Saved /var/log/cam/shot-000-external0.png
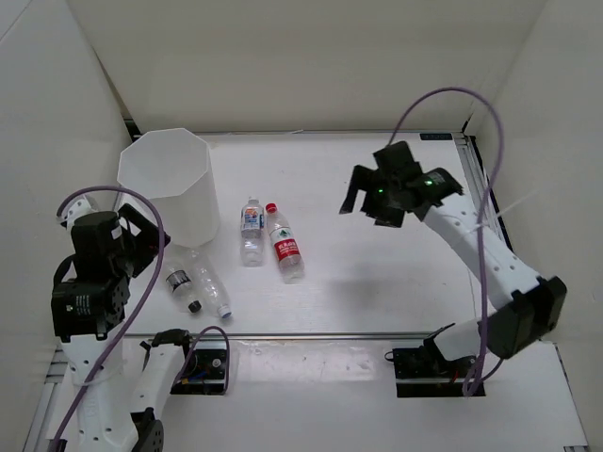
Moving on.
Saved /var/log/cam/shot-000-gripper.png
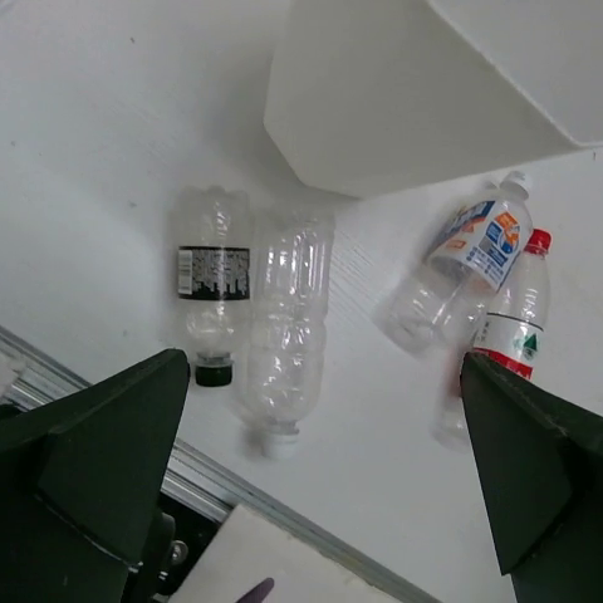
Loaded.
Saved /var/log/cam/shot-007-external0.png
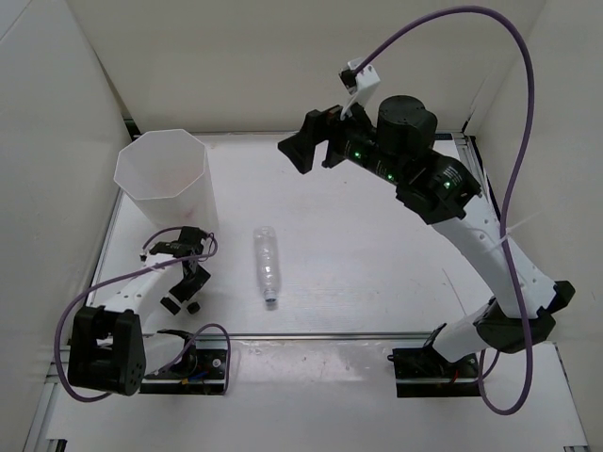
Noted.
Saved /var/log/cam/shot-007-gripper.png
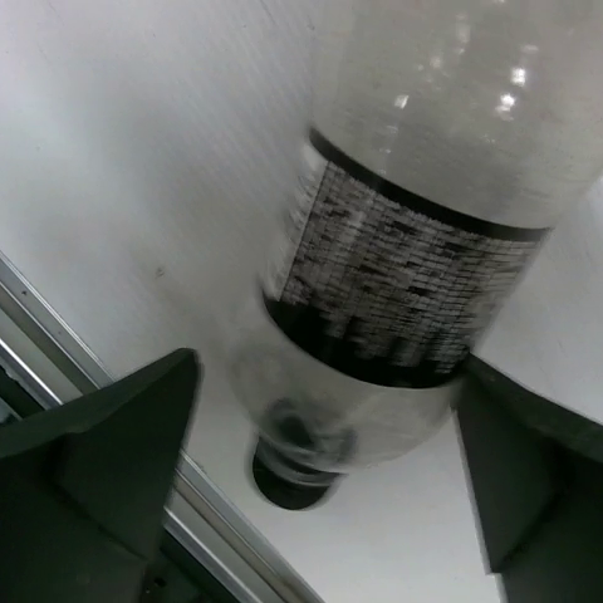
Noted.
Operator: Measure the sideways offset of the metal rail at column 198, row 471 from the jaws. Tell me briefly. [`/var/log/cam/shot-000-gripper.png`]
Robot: 4.6in to the left, approximately.
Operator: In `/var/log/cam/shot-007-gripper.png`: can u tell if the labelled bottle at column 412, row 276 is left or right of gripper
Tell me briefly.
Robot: The labelled bottle at column 412, row 276? right.
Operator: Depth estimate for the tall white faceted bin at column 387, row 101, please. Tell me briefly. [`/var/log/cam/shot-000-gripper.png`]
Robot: 9.5in, roughly.
